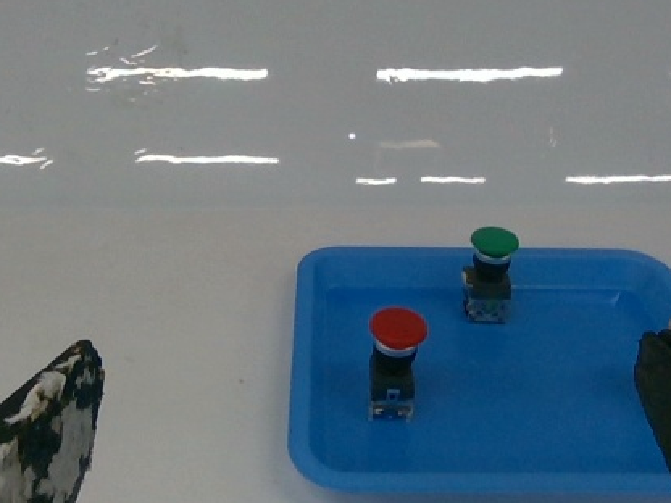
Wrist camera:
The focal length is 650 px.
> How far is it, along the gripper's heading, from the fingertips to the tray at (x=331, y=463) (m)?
0.198 m
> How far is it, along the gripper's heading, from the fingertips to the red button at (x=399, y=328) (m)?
0.246 m
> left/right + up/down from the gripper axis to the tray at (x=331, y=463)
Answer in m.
Right by 0.004 m / down by 0.275 m
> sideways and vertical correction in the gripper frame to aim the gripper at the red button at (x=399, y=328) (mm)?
Right by 47 mm / down by 205 mm
